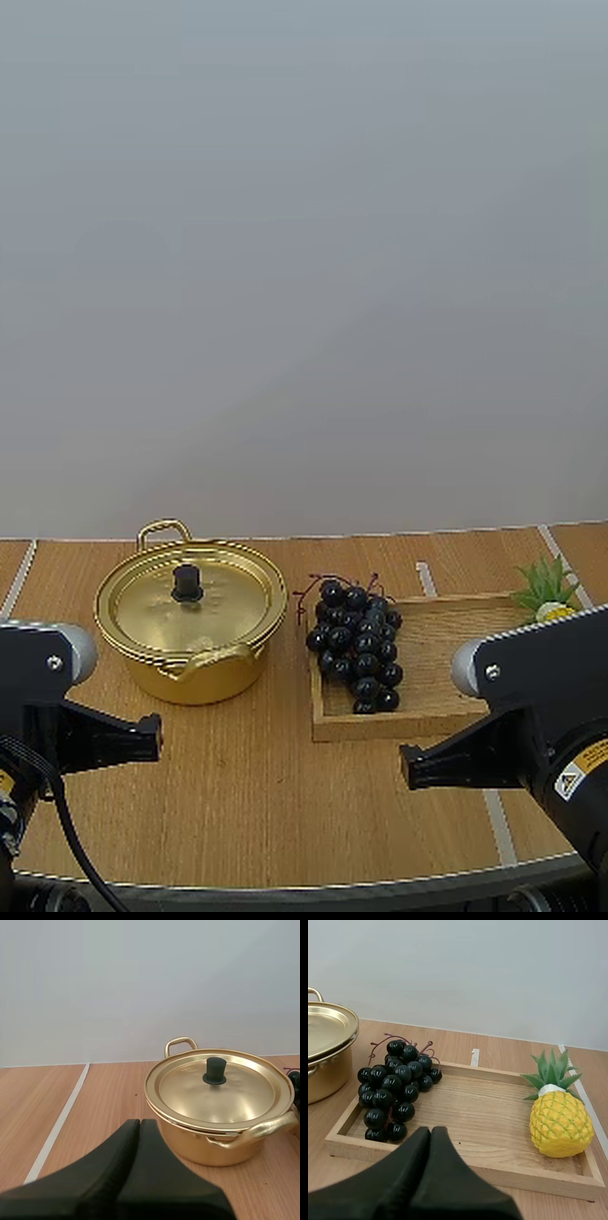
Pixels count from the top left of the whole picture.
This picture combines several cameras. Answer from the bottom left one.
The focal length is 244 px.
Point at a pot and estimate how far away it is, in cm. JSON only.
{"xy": [213, 1141], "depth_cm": 22.8}
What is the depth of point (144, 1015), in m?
0.451
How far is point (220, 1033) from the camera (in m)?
0.474
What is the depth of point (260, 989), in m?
0.433
